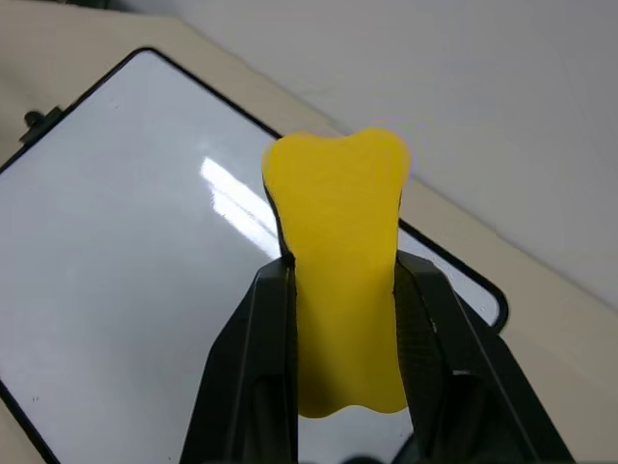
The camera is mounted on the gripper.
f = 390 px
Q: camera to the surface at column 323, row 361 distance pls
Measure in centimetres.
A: 9.3 centimetres
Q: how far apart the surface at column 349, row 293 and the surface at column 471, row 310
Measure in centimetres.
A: 2.9 centimetres
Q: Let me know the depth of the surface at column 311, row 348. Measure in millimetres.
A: 93 millimetres
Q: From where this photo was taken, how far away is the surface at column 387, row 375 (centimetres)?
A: 9.2 centimetres
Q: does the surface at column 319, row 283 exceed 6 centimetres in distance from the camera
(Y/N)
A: Y
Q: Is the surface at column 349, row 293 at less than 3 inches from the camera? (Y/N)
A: N
